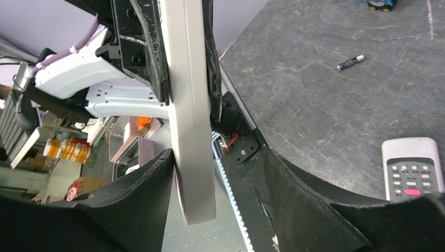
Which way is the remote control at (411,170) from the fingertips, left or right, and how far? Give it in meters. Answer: 0.231 metres to the right
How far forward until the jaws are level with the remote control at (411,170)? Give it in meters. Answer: 0.049 metres
